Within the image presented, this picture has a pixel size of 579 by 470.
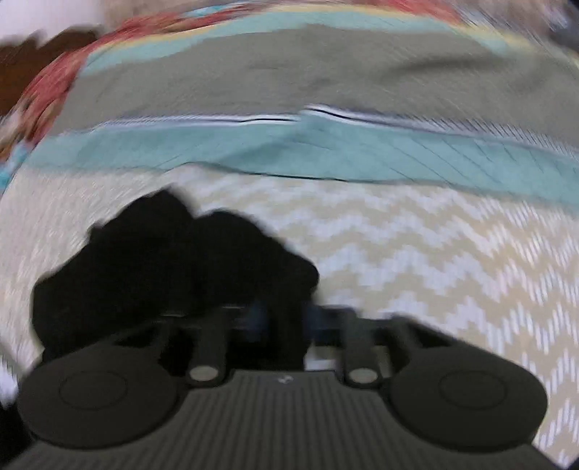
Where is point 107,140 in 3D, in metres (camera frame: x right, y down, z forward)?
(-0.292, -0.143, 0.347)

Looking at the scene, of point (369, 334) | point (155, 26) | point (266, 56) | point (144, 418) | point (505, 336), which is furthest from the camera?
point (155, 26)

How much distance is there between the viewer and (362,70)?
0.263 m

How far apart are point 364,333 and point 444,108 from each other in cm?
23.9

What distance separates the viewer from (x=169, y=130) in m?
0.307

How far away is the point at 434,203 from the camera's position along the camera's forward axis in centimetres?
17.5

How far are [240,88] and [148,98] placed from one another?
179mm

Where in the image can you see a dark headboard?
(21, 65)

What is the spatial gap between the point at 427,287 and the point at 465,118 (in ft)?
0.584

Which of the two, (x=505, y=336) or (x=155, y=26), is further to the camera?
(x=155, y=26)

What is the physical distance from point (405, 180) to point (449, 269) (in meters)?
0.087

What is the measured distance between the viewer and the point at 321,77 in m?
0.280

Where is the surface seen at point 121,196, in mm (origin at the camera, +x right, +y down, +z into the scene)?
(-190, -39, 265)

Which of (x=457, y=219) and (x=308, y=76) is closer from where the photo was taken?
(x=457, y=219)

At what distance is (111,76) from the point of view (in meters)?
0.466

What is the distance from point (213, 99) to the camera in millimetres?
312

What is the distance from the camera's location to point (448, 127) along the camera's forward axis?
20.6cm

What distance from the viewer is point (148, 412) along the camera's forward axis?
0.039 metres
